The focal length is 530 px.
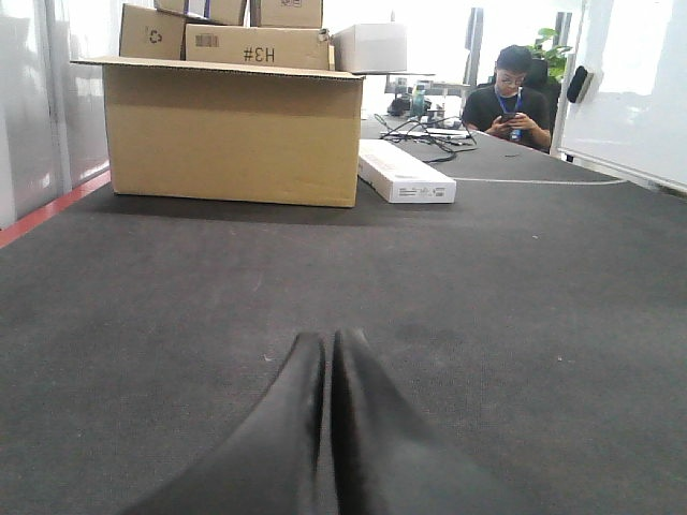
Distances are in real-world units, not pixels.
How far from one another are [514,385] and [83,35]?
1.085 metres

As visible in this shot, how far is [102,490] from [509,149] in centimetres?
182.4

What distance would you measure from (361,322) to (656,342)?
305 millimetres

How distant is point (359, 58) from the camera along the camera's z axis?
86.4cm

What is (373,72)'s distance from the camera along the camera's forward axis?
865mm

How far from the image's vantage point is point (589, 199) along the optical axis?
119.8 centimetres

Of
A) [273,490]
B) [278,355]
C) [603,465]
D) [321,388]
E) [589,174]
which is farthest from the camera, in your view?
[589,174]

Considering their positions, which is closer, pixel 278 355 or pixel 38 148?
pixel 278 355

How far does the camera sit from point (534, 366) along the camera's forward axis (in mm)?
495

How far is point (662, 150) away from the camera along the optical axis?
1.329m

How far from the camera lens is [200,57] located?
3.131ft

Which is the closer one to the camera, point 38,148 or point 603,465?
point 603,465

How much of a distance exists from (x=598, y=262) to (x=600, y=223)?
0.241m

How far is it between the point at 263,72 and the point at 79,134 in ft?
1.597

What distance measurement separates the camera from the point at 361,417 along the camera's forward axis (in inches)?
3.24

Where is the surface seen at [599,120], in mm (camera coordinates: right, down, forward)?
(796, -339, 1606)

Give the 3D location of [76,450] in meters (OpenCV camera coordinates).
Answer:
(-0.173, 0.146, 0.359)

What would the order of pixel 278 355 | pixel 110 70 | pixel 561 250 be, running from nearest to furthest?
pixel 278 355
pixel 561 250
pixel 110 70

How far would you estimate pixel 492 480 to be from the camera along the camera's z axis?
0.065 m

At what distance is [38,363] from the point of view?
453 millimetres

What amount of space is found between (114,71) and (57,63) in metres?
0.172

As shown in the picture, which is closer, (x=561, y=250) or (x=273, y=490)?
(x=273, y=490)

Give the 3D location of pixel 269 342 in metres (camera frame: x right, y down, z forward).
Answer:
(-0.061, 0.105, 0.508)
